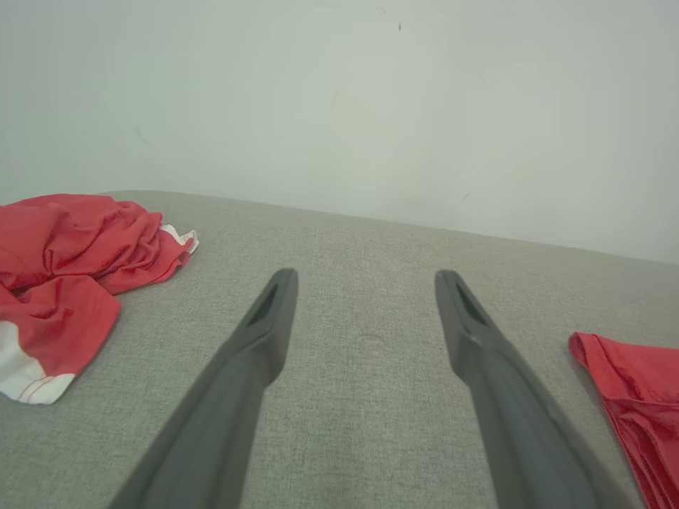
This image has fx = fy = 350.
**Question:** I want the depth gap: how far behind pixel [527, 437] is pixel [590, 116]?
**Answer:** 51.5 cm.

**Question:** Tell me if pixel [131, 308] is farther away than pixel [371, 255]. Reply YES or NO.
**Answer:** NO.

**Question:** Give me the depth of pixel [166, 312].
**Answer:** 25.4 cm.

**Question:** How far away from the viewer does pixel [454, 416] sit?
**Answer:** 20.7 cm.

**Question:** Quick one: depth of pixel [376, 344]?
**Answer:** 24.8 cm.

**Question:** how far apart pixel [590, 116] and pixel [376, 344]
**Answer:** 60.7 cm.

